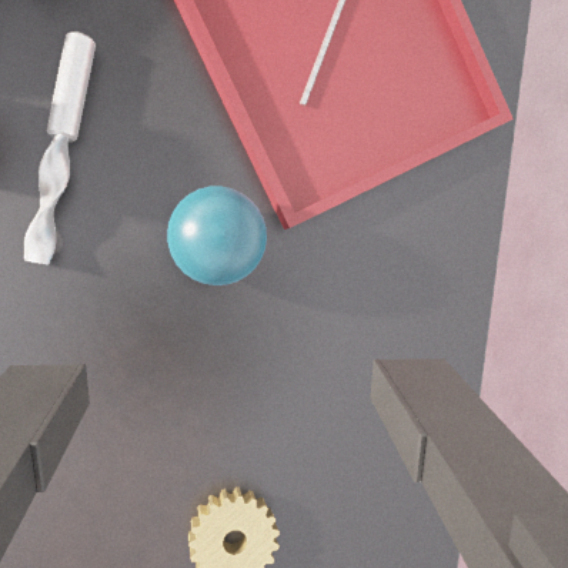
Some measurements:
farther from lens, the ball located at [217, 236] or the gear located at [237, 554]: The gear.
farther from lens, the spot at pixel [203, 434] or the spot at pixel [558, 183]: The spot at pixel [558, 183].
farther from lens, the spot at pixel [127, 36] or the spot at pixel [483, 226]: The spot at pixel [483, 226].
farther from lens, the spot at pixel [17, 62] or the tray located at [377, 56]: The tray located at [377, 56].
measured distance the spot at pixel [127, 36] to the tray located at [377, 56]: 11.3 centimetres.
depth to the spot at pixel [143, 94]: 20.8 centimetres.
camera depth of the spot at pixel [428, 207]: 23.9 centimetres.
